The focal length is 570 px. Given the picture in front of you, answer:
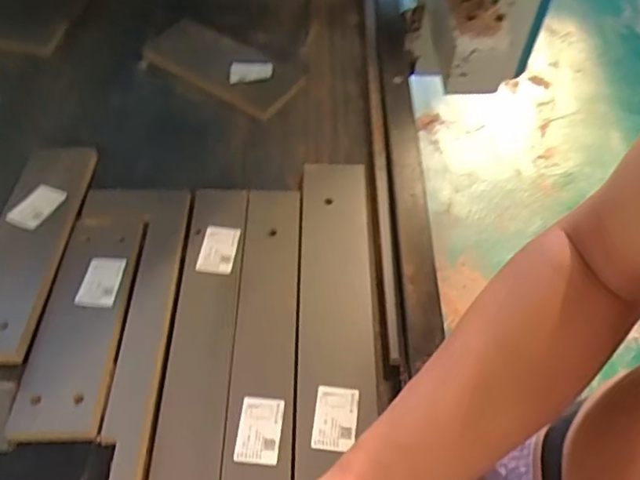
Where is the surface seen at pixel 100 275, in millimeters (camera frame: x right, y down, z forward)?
(-239, 39, 617)

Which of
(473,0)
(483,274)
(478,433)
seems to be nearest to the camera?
(478,433)

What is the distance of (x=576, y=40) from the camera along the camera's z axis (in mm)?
2404

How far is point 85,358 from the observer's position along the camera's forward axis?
0.566m

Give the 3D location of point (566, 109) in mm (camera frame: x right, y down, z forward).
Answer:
(924, -489, 2117)

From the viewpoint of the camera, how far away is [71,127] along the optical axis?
0.781 m

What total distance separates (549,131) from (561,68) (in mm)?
398

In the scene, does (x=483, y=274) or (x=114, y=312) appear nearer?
(x=114, y=312)

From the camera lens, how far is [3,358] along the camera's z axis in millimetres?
554

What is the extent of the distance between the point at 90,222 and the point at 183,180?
6.69 inches

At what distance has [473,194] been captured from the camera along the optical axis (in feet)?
6.157

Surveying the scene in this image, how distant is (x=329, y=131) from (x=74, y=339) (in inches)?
17.30

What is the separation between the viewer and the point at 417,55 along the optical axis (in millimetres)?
1293

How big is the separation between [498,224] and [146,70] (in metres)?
1.294

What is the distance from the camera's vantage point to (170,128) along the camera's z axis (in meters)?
0.803

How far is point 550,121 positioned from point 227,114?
1624mm

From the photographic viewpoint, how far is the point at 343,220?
27.60 inches

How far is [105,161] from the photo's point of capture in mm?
793

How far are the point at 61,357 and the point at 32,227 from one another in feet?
0.565

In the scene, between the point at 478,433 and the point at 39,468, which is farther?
the point at 39,468

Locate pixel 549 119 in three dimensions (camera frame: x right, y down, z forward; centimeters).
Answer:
(84.4, -44.3, 208.0)

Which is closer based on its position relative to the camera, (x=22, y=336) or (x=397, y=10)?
(x=22, y=336)

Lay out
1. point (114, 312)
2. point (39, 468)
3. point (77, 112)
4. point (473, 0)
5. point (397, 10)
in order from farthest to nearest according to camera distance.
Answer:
point (397, 10) → point (473, 0) → point (77, 112) → point (114, 312) → point (39, 468)
